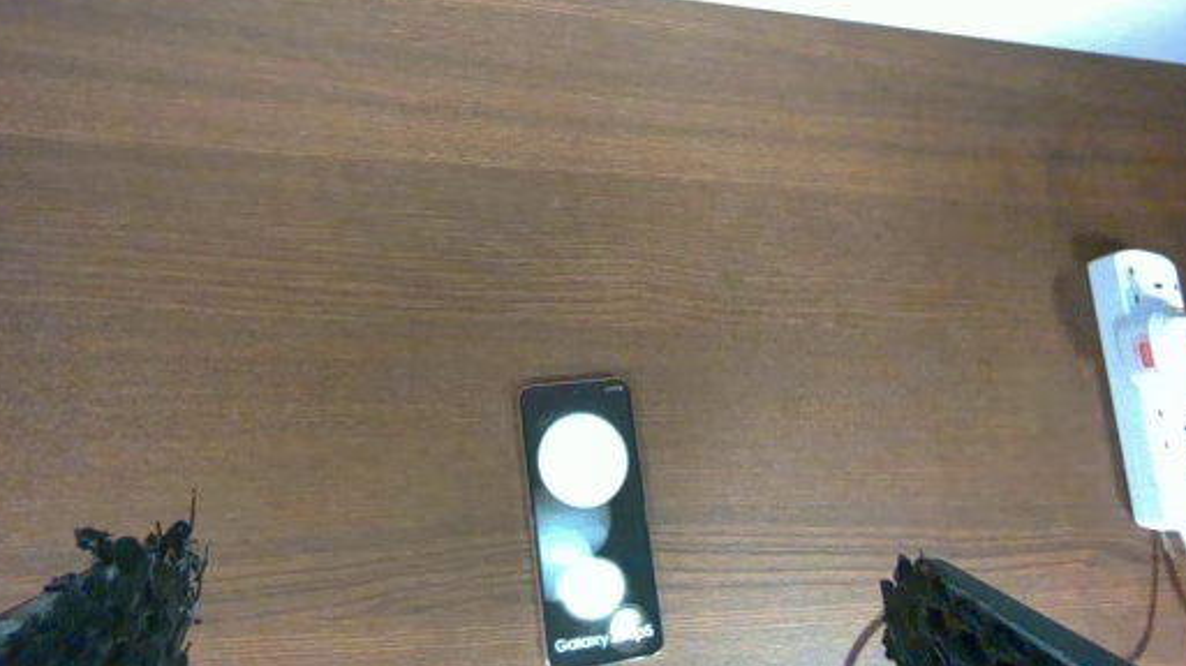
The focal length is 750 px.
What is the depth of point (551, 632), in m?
0.432
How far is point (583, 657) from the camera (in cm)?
43.2
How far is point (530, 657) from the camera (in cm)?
43.0
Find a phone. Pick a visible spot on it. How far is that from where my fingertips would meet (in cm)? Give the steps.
Where the fingertips would meet: at (548, 593), depth ≈ 9.5 cm
Phone: at (583, 463), depth ≈ 45.7 cm
Ahead = object depth - fingertip depth = 45.7 - 9.5 = 36.2 cm
Right of the fingertips ≈ 1.8 cm
Down from the fingertips ≈ 4.9 cm
Total distance = sqrt(ahead^2 + right^2 + down^2) = sqrt(36.2^2 + 1.8^2 + 4.9^2) = 36.6 cm
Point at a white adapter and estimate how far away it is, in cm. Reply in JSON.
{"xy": [1164, 359], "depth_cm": 51.8}
